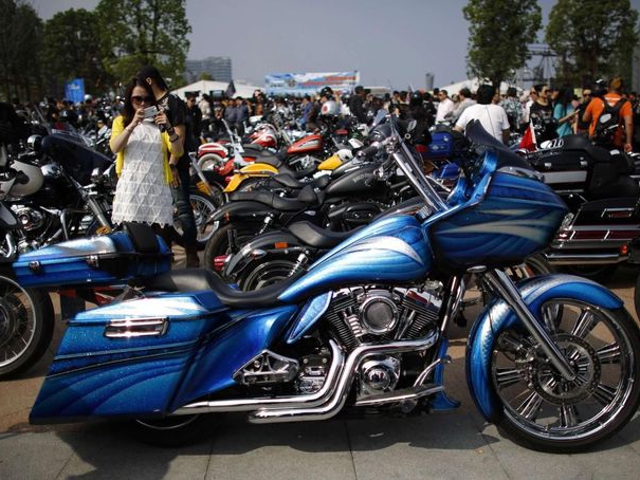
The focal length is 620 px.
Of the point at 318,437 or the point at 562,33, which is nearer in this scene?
the point at 318,437

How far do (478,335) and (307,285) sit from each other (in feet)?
2.69

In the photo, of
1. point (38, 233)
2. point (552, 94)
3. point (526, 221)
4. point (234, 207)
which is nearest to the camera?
point (526, 221)

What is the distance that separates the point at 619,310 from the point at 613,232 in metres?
2.57

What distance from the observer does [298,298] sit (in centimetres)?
280

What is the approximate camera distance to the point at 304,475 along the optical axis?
9.11 ft

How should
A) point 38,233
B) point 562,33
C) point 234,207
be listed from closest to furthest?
point 234,207 < point 38,233 < point 562,33

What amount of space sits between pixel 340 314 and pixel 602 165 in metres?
3.56

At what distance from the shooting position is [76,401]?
275 centimetres

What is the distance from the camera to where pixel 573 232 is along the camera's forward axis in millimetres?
5131

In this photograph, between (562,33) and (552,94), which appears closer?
(552,94)

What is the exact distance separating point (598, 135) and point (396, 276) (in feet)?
21.4

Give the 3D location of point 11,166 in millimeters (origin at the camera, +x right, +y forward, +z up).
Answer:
(-2933, 5861, 698)

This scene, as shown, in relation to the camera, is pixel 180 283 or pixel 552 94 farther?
pixel 552 94

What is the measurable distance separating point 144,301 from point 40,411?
68 centimetres

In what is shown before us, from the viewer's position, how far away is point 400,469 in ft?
9.16

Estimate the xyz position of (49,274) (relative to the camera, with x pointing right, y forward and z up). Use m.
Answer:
(-1.36, 3.09, -0.17)

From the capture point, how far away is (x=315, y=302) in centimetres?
279

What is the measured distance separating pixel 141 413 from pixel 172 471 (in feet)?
1.08

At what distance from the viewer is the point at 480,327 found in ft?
9.31

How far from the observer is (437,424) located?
317 cm

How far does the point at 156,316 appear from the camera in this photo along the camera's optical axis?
2718mm

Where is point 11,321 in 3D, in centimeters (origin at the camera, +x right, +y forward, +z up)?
(-187, 373, -50)
